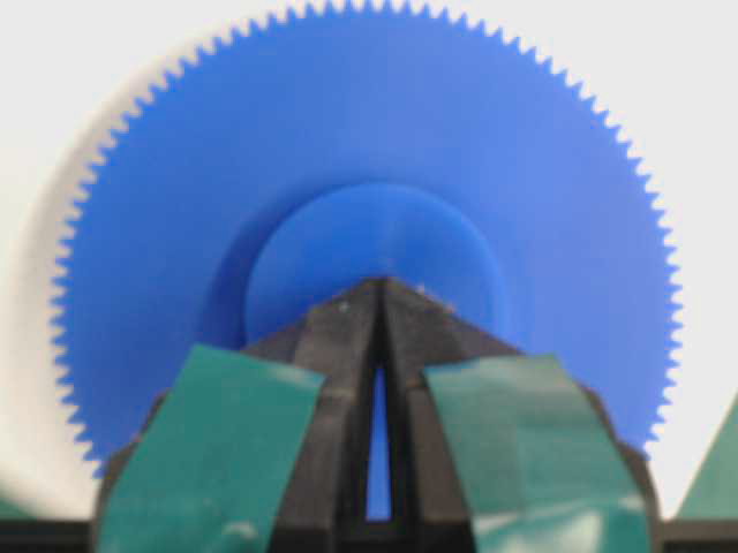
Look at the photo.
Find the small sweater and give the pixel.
Not in view.
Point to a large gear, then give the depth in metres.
(370,149), 0.16 metres
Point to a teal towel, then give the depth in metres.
Teal towel not found.
